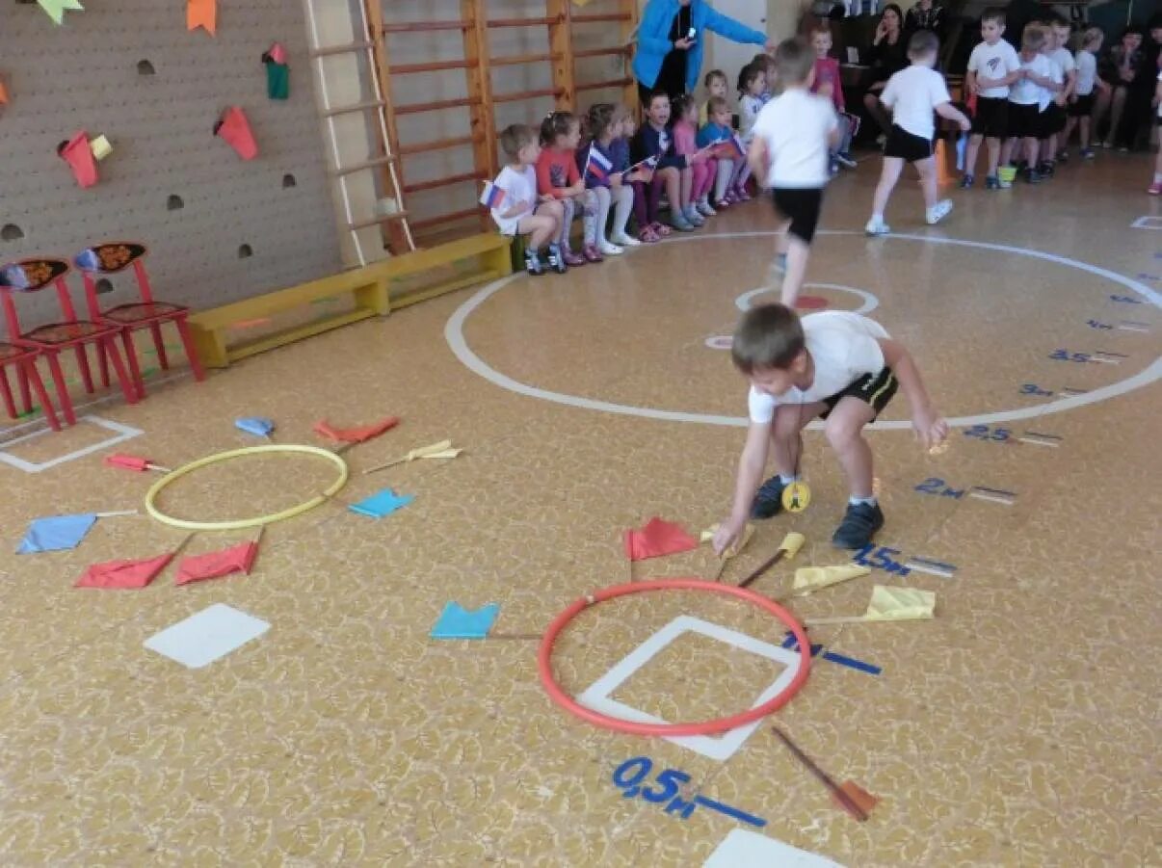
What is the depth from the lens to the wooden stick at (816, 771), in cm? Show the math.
Edges: (772, 726), (866, 820)
Physical span parallel to the image plane: about 26.5 cm
Apparent span = sqrt((866 - 772)^2 + (820 - 726)^2) = 133 px
Focal length: about 1030 px
Distance from the camera = focal length * physical span / apparent span = 1030 * 26.5 / 133 = 205.2 cm
